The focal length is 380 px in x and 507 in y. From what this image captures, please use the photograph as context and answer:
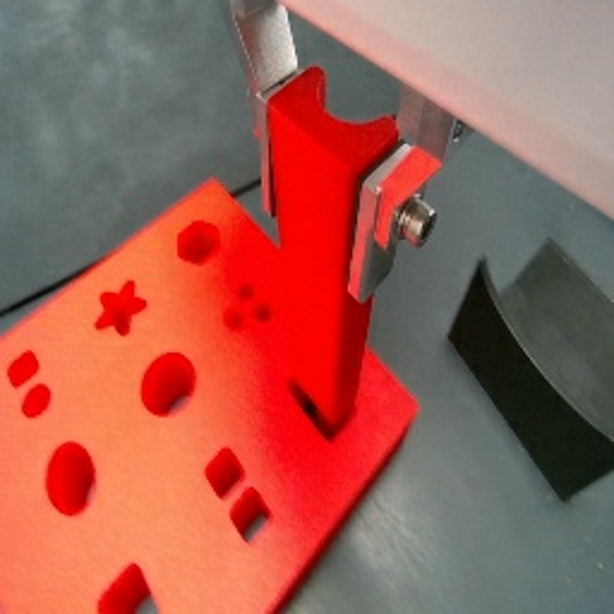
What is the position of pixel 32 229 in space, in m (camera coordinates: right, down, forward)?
(-0.243, -0.055, 0.338)

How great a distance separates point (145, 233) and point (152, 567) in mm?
193

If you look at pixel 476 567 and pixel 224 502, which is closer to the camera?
pixel 224 502

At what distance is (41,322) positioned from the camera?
0.905 feet

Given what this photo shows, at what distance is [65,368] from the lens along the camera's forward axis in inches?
10.17

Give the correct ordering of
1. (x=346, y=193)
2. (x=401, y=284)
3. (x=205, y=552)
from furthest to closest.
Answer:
(x=401, y=284) → (x=205, y=552) → (x=346, y=193)

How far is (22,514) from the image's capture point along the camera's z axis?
0.22 metres

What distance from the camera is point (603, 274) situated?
34.5 cm

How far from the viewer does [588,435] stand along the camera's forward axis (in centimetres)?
22.4

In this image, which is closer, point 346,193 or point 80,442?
point 346,193

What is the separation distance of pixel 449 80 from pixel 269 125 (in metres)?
0.07

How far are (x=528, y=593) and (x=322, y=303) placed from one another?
0.676 feet

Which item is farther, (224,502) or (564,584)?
(564,584)

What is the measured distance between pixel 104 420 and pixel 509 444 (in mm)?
287

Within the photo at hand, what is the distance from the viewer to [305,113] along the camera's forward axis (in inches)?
4.86

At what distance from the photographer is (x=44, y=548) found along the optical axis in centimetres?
20.9

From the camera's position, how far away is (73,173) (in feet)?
1.12

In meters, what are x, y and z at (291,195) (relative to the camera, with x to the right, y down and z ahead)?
(-0.003, -0.032, 0.142)

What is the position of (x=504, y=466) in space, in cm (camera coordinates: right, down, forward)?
(14.9, 8.6, 27.2)

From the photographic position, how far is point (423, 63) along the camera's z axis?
0.07m

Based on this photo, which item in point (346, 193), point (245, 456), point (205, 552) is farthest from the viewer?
point (245, 456)

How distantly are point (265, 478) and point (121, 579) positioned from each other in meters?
0.09

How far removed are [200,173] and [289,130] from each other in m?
0.28
